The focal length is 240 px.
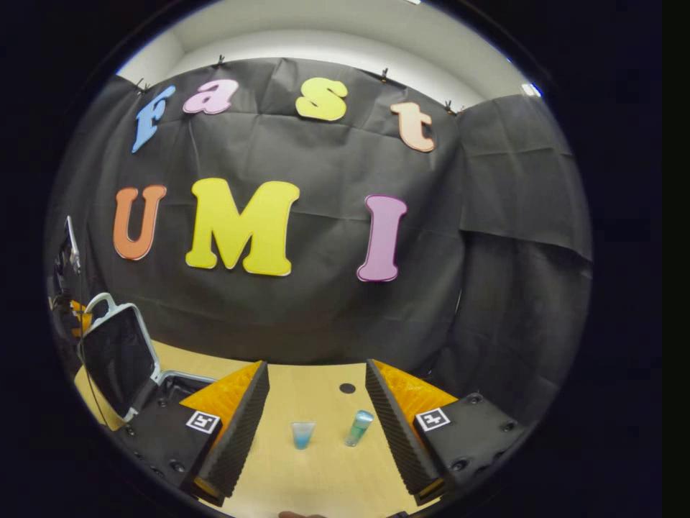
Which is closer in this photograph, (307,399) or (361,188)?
(307,399)

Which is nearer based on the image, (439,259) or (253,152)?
(253,152)

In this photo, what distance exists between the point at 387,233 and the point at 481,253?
0.484 meters

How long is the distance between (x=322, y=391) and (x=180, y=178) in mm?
964

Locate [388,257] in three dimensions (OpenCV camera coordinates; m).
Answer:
(0.157, -0.010, 0.837)

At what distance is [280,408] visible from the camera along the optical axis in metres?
0.536

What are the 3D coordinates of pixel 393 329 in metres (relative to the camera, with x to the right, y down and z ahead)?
(0.204, 0.317, 0.905)

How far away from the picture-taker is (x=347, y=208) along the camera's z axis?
2.586ft

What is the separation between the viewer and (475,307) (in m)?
0.920

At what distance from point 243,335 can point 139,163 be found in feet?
2.920

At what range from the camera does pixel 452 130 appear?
0.917m

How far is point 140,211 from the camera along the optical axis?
1.987 feet

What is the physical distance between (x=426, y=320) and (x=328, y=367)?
0.473 metres

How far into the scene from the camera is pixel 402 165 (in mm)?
838

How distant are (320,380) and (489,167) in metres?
1.211

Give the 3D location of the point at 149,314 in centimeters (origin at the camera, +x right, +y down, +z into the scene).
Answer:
(-73.0, 22.2, 63.9)

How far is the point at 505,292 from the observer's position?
803mm

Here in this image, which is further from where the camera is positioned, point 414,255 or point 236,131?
point 414,255

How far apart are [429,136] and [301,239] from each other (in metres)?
0.780

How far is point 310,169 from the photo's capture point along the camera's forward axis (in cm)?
75.0

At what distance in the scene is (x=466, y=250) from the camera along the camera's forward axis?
3.308 feet
